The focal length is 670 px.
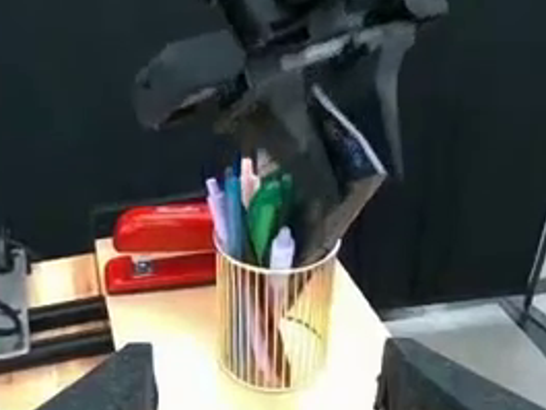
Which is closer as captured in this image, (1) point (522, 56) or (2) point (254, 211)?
(2) point (254, 211)

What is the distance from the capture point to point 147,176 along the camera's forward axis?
1.51 m

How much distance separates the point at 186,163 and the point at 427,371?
1457mm

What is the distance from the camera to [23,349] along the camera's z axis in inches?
25.79

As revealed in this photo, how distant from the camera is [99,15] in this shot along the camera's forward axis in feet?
4.35

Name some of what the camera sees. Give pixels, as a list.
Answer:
- wire pen cup (266, 314)

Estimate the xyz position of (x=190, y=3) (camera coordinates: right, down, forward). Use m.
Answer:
(-0.171, -0.406, 1.369)

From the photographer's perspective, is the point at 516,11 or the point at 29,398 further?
the point at 516,11

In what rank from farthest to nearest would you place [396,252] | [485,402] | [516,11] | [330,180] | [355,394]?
[396,252], [516,11], [355,394], [330,180], [485,402]

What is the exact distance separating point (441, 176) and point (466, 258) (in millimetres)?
296

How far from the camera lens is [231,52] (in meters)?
0.33

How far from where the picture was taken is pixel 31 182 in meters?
1.42

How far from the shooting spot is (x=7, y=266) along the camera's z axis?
0.76 meters

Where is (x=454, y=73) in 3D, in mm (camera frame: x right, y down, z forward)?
(421, -308, 1654)

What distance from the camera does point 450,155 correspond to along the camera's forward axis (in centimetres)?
175.9

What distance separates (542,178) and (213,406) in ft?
5.39

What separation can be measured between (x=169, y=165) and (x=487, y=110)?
80.1cm

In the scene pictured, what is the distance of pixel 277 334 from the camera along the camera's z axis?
1.416ft
